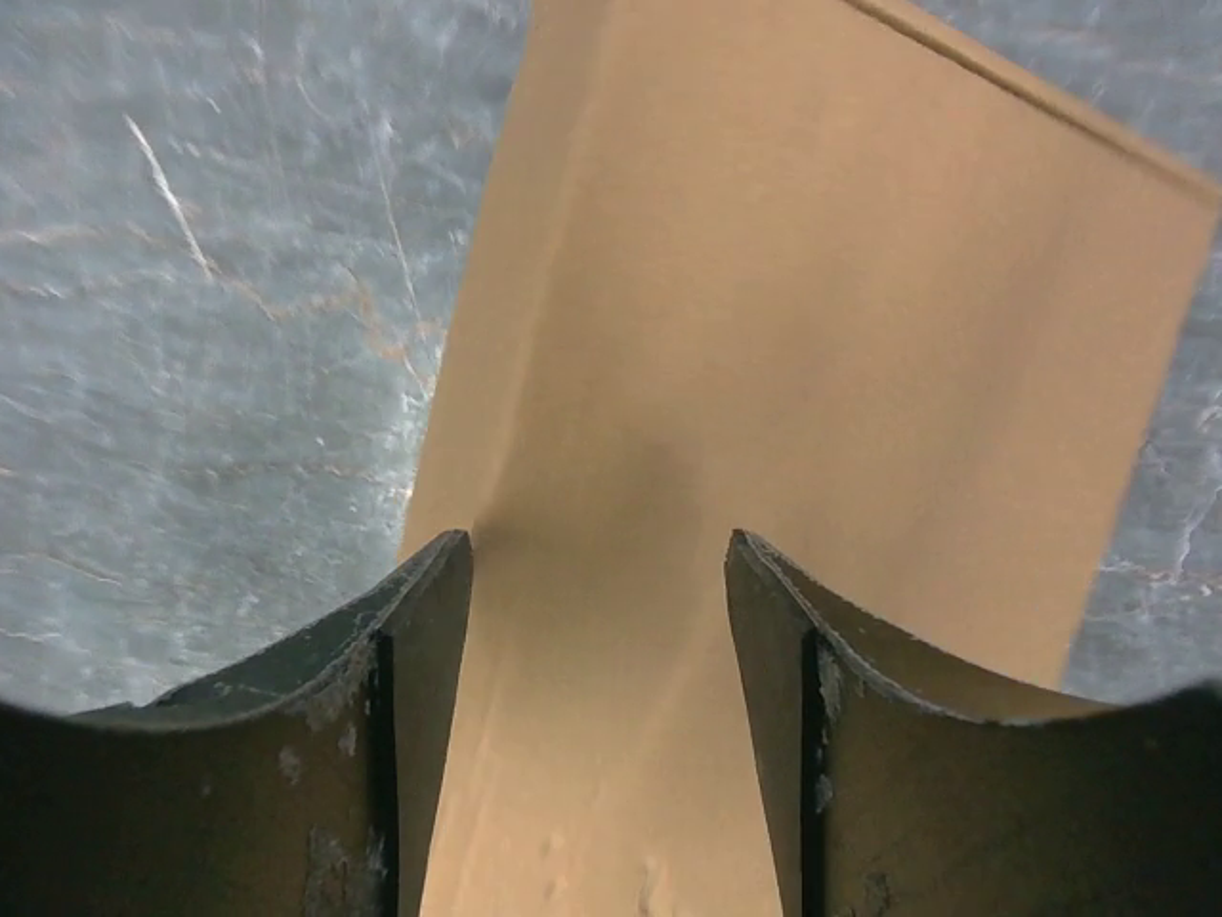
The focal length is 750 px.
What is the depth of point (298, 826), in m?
0.07
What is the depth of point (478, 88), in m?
0.27
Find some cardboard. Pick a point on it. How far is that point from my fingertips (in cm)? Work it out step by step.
Where the fingertips would meet: at (596, 551), depth ≈ 14.9 cm
Cardboard: at (821, 285), depth ≈ 24.9 cm
Forward = object depth - fingertip depth = 24.9 - 14.9 = 10.0 cm
Right of the fingertips ≈ 7.4 cm
Down from the fingertips ≈ -7.6 cm
Distance = √(forward² + right² + down²) = √(10.0² + 7.4² + (-7.6)²) = 14.6 cm
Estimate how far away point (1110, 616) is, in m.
0.27
